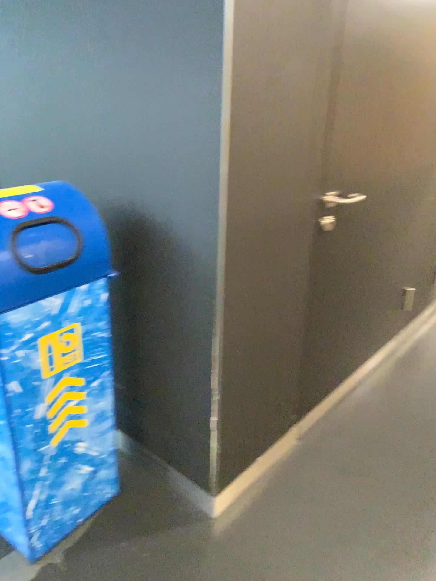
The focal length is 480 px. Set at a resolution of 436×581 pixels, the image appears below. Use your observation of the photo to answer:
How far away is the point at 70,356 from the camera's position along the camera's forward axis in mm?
1384

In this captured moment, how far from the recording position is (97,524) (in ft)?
5.30

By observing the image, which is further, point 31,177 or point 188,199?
point 31,177

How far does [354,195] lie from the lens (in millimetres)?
1812

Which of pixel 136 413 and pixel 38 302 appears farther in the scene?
pixel 136 413

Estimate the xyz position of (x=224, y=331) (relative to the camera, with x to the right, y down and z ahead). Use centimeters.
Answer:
(2, 14, 140)

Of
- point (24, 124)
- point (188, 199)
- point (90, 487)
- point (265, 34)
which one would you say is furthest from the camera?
point (24, 124)

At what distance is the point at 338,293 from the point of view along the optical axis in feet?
6.38

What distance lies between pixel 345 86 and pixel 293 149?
1.10 ft

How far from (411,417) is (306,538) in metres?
0.87

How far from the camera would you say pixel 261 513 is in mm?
1676

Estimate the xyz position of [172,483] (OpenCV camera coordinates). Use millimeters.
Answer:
(-164, 737, 1780)

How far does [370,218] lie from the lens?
1.99m

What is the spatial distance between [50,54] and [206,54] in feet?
2.26

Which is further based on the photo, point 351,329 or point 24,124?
point 351,329

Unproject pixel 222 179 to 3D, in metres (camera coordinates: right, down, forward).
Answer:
(0.01, -0.27, 1.22)

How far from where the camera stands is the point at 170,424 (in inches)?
66.5

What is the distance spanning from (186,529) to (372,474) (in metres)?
0.75

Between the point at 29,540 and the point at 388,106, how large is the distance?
76.3 inches

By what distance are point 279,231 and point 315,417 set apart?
1.01m

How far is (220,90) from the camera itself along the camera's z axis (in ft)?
3.81

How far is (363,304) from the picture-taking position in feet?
7.13

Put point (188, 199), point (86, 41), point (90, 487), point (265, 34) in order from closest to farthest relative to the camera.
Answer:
point (265, 34) < point (188, 199) < point (86, 41) < point (90, 487)
